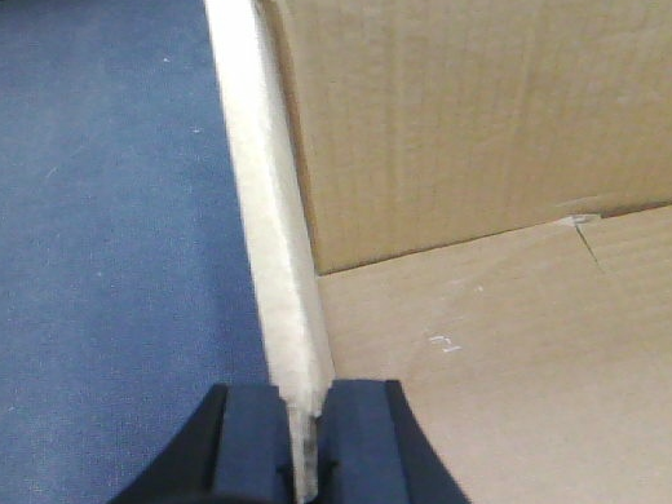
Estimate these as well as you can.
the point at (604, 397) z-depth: 30.7 centimetres
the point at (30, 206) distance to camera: 56.4 centimetres
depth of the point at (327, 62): 22.5 centimetres
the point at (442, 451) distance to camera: 29.2 centimetres
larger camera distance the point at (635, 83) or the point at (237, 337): The point at (237, 337)
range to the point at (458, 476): 28.4 centimetres
